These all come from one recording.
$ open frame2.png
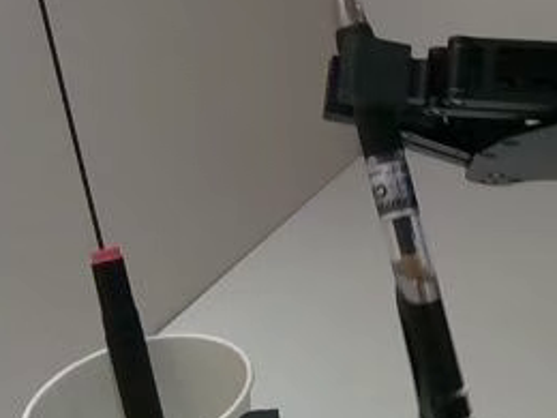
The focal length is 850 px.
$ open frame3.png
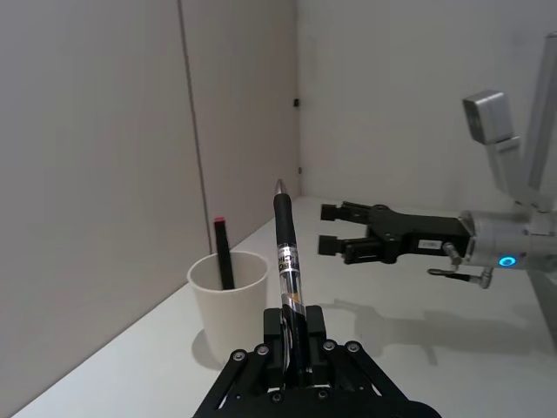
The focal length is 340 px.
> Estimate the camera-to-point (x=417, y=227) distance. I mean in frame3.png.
The camera is 34.7 cm from point (x=417, y=227).
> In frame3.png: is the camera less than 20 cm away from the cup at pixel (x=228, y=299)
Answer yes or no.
No
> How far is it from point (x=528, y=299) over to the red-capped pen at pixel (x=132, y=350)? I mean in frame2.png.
That's roughly 34.6 cm.
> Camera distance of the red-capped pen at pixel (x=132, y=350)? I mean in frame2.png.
The red-capped pen at pixel (x=132, y=350) sits about 37.1 cm away.
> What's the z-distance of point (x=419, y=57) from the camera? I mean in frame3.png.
About 72.6 cm.
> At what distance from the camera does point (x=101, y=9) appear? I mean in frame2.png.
About 56.5 cm.
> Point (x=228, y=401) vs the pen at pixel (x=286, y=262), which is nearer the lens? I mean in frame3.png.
Point (x=228, y=401) is closest.
